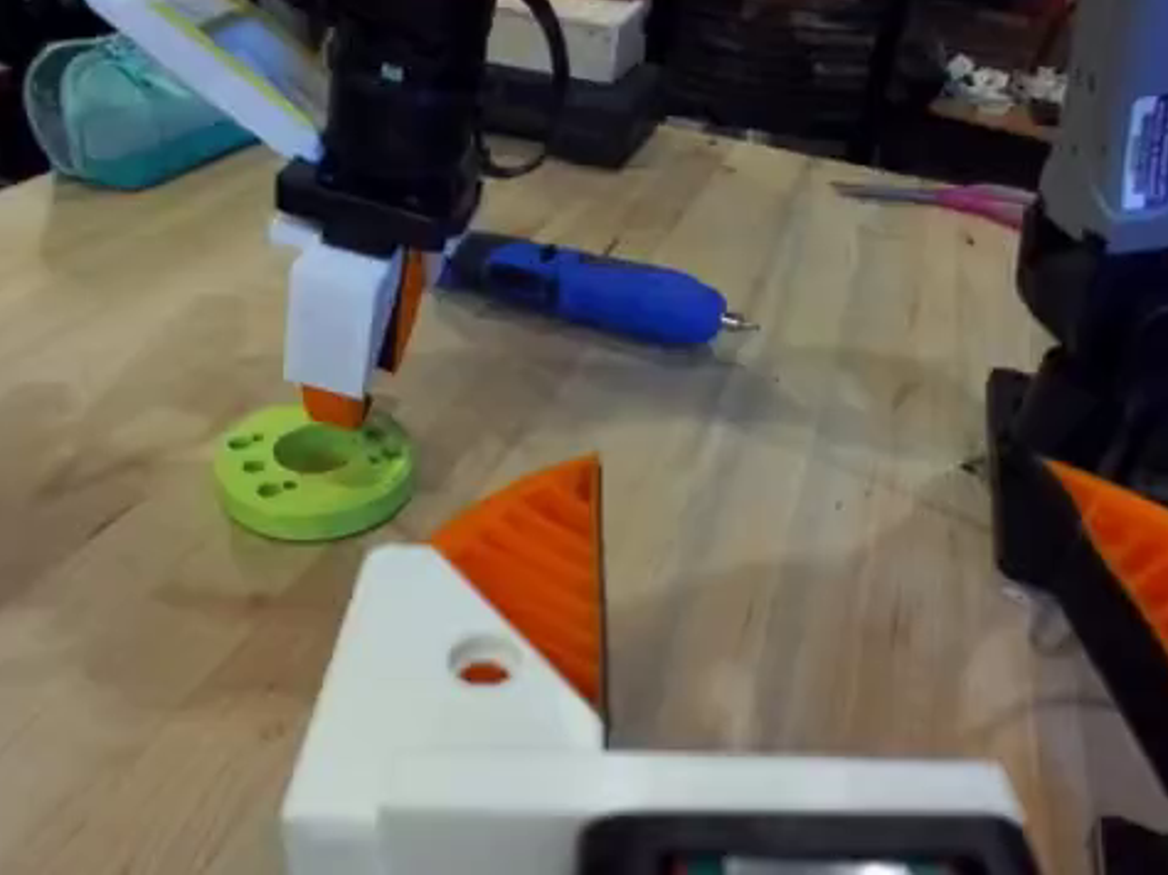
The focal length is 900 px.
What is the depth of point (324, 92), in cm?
37.3
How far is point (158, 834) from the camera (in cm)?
28.5
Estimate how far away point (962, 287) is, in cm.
70.1
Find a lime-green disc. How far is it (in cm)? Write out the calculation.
Pixel: (309, 476)
Edges: (215, 473), (412, 473)
Span in the image = 412 − 215 = 197 px
Physical span ≈ 8.6 cm
Depth = focal length × physical span ÷ span in the image = 900 × 8.6 ÷ 197 = 39.3 cm
